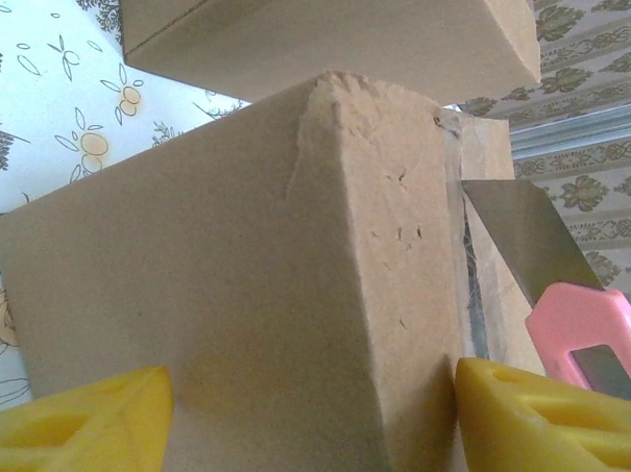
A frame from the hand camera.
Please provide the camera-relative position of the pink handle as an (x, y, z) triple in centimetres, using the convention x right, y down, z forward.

(6.8, 2.1, 9.9)

